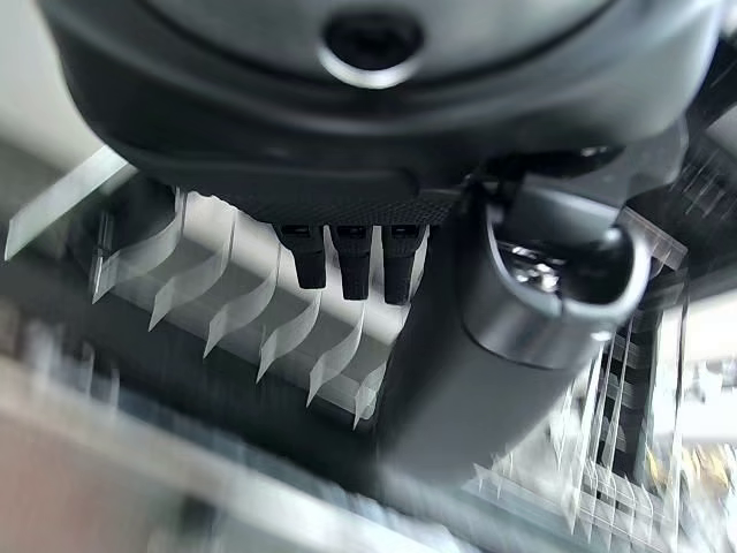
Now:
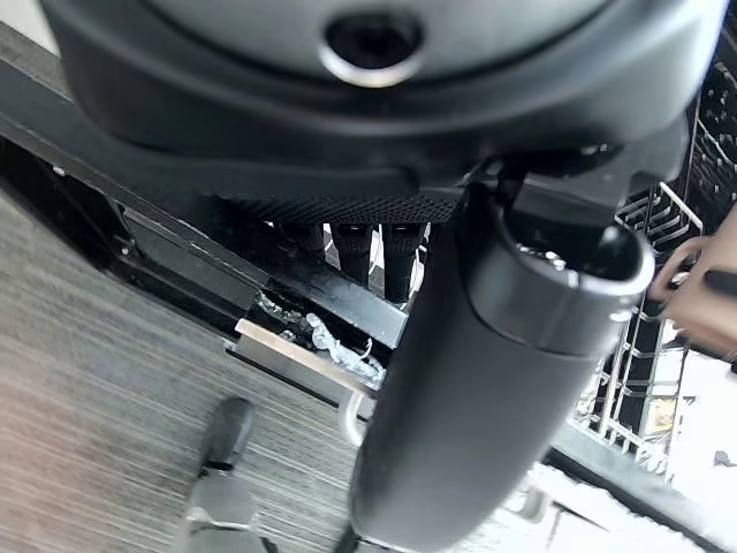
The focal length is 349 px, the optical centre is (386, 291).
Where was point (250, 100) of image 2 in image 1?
on the gripper
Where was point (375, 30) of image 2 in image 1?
on the gripper
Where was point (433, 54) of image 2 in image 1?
on the gripper
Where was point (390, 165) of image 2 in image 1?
on the gripper
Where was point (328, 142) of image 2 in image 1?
on the gripper
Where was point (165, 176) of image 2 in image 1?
on the gripper
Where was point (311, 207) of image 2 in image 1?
on the gripper
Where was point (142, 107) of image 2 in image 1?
on the gripper
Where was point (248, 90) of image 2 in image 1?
on the gripper
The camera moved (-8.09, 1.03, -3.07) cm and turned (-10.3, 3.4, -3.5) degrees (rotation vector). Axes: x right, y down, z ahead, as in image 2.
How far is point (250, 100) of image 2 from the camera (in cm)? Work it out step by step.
In image 1: it moves with the camera, so can't triangulate
Depth ≈ 4.6 cm
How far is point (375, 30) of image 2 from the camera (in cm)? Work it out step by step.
In image 1: it moves with the camera, so can't triangulate
Depth ≈ 4.1 cm
